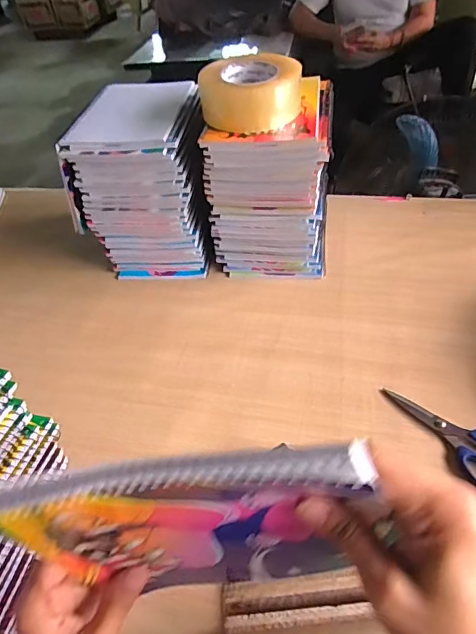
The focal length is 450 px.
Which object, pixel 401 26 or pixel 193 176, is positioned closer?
pixel 193 176

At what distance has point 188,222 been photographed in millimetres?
686

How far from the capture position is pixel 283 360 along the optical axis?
1.972ft

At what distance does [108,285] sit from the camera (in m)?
0.764

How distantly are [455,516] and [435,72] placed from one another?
246.0 cm

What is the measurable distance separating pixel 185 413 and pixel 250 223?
296 millimetres

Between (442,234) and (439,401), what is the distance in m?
0.364

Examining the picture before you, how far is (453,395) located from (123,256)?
0.529 metres

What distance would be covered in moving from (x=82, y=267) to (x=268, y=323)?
1.258ft

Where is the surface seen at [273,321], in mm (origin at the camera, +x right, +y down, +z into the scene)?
(51, 6, 657)

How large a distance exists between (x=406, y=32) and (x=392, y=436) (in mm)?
2278

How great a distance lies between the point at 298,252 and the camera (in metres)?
0.700

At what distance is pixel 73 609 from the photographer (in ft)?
0.917

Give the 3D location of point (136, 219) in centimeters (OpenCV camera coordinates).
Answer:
(-15.4, -14.8, 68.5)

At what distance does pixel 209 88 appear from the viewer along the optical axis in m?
0.596

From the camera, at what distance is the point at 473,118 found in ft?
7.226

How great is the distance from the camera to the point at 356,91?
2.340 metres

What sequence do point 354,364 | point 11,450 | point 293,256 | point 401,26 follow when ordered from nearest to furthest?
point 11,450, point 354,364, point 293,256, point 401,26

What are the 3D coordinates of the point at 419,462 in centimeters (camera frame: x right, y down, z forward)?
(19.4, 15.6, 48.3)

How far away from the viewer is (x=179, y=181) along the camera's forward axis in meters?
0.631

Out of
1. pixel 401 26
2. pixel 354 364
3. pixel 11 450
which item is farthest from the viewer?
pixel 401 26

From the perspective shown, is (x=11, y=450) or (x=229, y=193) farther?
(x=229, y=193)

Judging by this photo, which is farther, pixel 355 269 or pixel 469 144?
pixel 469 144
